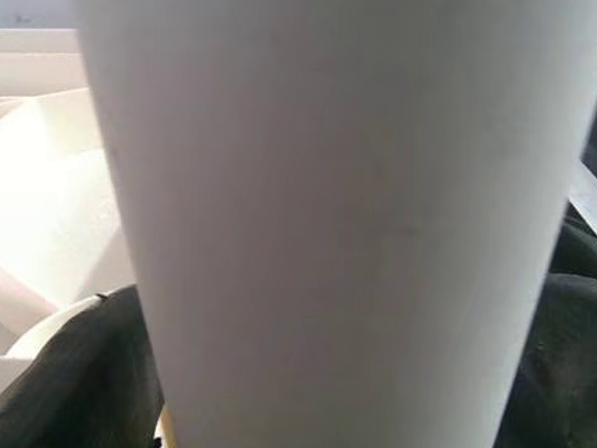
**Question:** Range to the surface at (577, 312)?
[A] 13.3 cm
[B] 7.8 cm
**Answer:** B

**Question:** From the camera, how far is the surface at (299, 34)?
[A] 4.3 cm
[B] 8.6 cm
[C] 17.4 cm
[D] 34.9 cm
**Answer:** A

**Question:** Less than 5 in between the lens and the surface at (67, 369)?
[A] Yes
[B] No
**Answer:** A

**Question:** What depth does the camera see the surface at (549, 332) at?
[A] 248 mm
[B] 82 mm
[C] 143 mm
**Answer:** B

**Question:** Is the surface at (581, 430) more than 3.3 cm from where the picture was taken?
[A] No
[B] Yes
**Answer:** B

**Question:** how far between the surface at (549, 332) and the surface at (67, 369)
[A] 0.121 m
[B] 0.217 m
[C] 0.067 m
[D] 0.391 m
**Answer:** C

